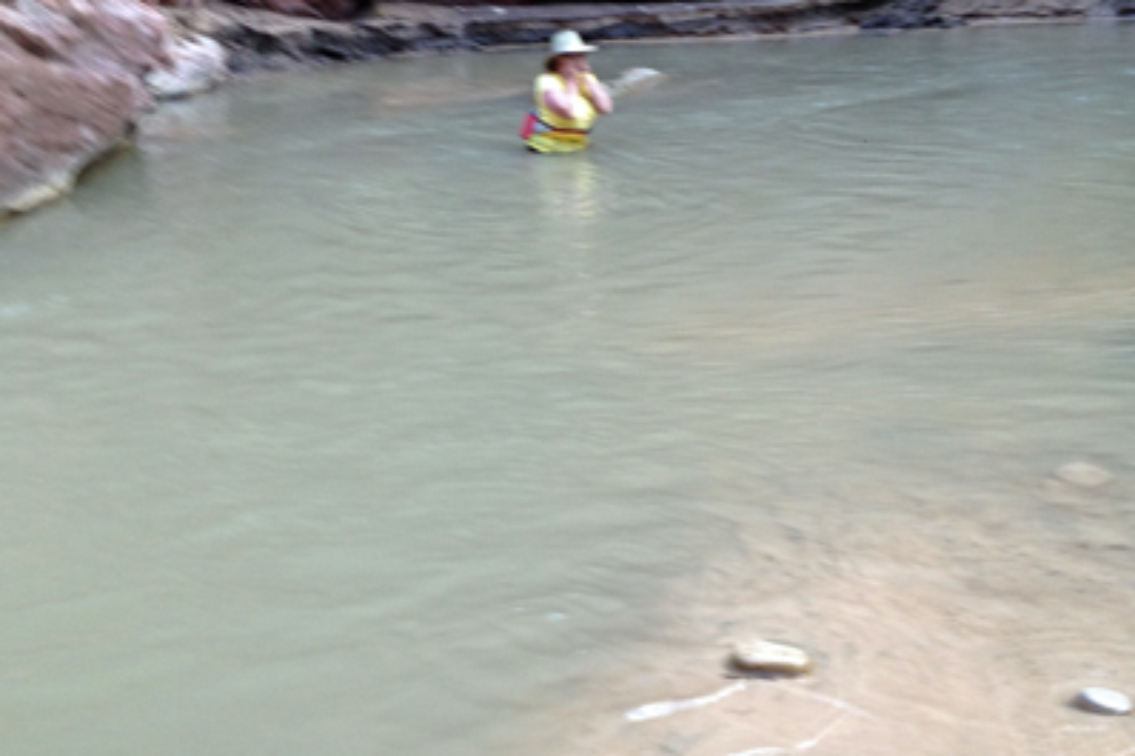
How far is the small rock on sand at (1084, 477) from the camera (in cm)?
356.6
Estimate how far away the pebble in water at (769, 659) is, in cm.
275.2
